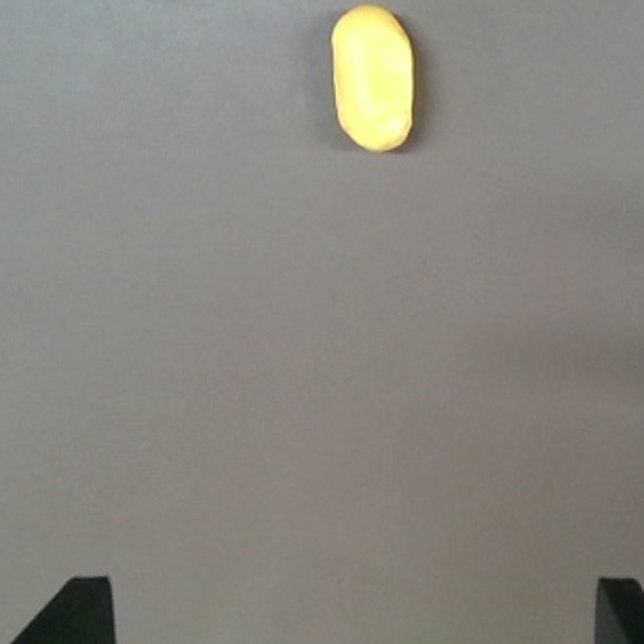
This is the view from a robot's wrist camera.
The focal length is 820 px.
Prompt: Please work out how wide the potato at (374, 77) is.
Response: 55 mm.

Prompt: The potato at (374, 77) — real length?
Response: 92 mm.

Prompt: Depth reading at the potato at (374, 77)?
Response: 525 mm.

